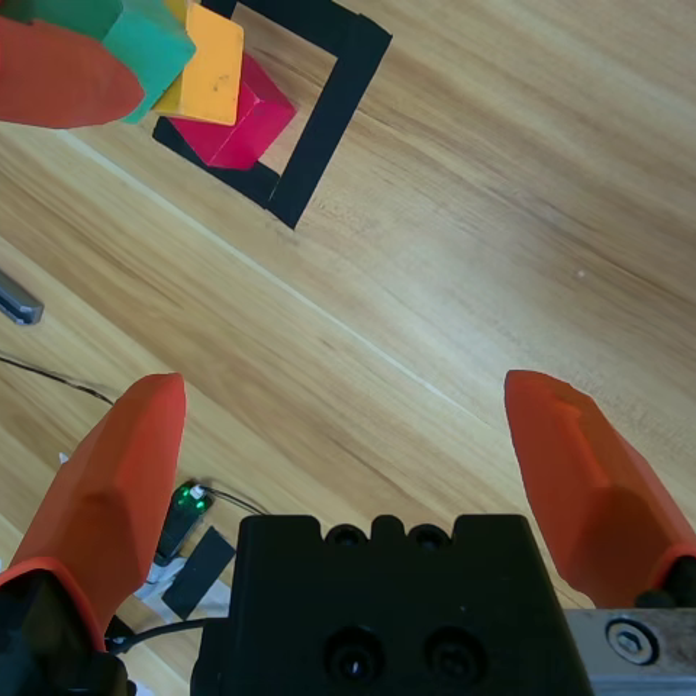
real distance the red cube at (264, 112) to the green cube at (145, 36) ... 80 millimeters
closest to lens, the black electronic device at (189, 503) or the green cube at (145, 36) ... the green cube
